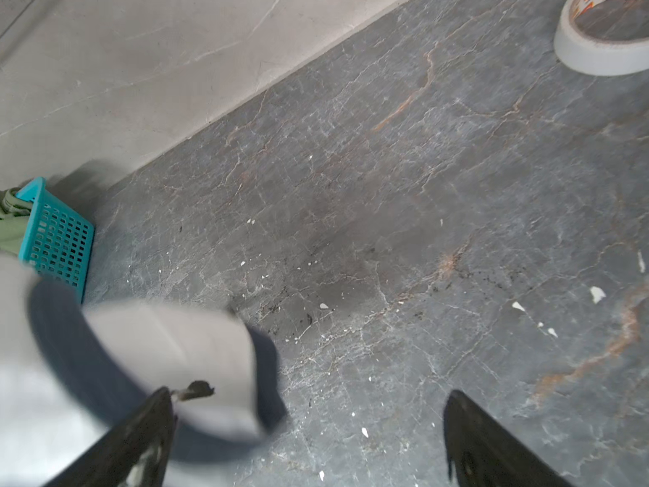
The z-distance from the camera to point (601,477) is 7.1 in.
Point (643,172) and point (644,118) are 1.8 in apart.
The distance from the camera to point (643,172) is 8.7 in.
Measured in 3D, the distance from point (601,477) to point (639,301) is 4.2 in.
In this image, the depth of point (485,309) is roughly 9.1 in.
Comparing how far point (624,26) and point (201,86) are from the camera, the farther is point (201,86).
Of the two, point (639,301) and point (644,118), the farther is point (644,118).
